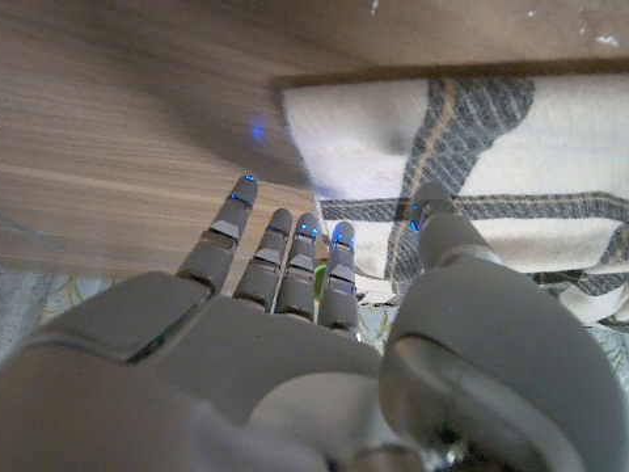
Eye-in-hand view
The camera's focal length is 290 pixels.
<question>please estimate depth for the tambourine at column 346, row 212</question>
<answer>I can't tell, because I don't see any tambourine.</answer>
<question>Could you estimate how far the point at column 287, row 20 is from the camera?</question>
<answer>About 11.1 cm.</answer>
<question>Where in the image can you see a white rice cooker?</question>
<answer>I can't see the white rice cooker here.</answer>
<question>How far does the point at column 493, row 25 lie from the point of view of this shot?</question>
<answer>It's 10.6 cm away.</answer>
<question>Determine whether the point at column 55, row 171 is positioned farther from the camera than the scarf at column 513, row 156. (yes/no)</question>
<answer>Yes.</answer>
